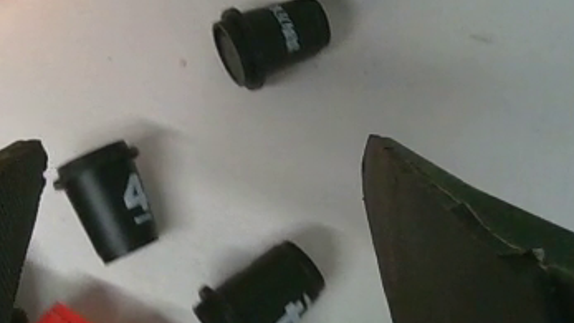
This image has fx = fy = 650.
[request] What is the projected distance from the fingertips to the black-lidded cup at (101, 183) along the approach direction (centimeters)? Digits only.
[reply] 4.7
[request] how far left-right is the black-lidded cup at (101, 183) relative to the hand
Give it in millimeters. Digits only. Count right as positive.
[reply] -33
